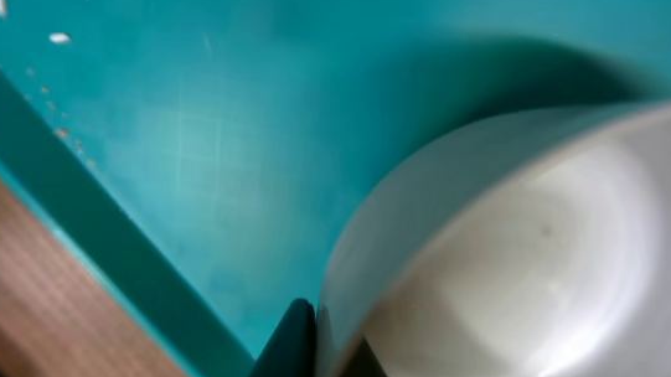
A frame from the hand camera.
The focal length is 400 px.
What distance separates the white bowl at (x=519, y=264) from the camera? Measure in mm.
I'd estimate 128 mm.

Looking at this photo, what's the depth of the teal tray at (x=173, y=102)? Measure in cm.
Looks like 11.8 cm.

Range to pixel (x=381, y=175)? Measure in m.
Maybe 0.122 m.

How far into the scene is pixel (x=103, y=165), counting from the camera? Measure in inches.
I'd estimate 5.0 in.

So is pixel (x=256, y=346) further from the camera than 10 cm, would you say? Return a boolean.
True

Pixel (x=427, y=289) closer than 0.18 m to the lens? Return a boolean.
True

